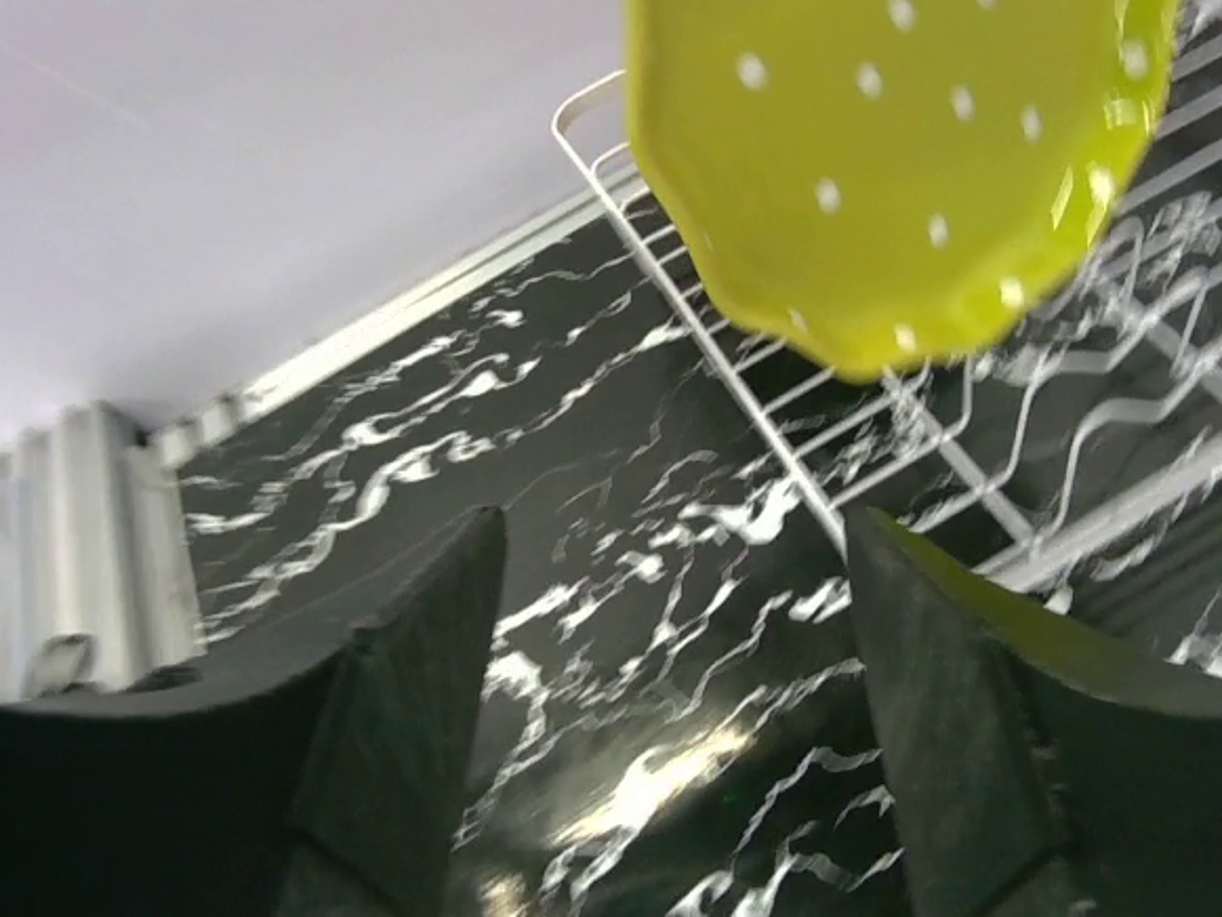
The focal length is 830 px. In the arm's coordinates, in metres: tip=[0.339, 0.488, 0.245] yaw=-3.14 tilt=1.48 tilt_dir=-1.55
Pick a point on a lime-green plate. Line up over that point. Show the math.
Lime-green plate: pixel (894, 108)
Where the gripper would land: (803, 781)
Gap right in the picture: about 0.061 m
Gap up in the picture: about 0.146 m
Picture right, in the arm's axes = (cos(yaw), sin(yaw)) = (cos(-3.14), sin(-3.14)) = (-1.000, -0.002)
Picture up, in the arm's axes = (-sin(yaw), cos(yaw)) = (0.002, -1.000)
Move = gap right * picture right + gap up * picture up = 0.061 * (-1.000, -0.002) + 0.146 * (0.002, -1.000) = (-0.061, -0.146) m
Target = tip + move = (0.339, 0.488) + (-0.061, -0.146) = (0.278, 0.342) m
Distance to move = sqrt((-0.061)^2 + (-0.146)^2) = 0.158 m
Lined up to begin with (within 0.02 m)? 0.158 >= 0.02, so no
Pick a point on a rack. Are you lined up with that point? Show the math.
Rack: pixel (1189, 354)
Where the gripper would land: (803, 781)
Gap right in the picture: about 0.198 m
Gap up in the picture: about 0.175 m
Picture right, in the arm's axes = (cos(yaw), sin(yaw)) = (cos(-3.14), sin(-3.14)) = (-1.000, -0.002)
Picture up, in the arm's axes = (-sin(yaw), cos(yaw)) = (0.002, -1.000)
Move = gap right * picture right + gap up * picture up = 0.198 * (-1.000, -0.002) + 0.175 * (0.002, -1.000) = (-0.198, -0.175) m
Target = tip + move = (0.339, 0.488) + (-0.198, -0.175) = (0.141, 0.313) m
Distance to move = sqrt((-0.198)^2 + (-0.175)^2) = 0.264 m
Lined up (within 0.02 m)? 0.264 >= 0.02, so no
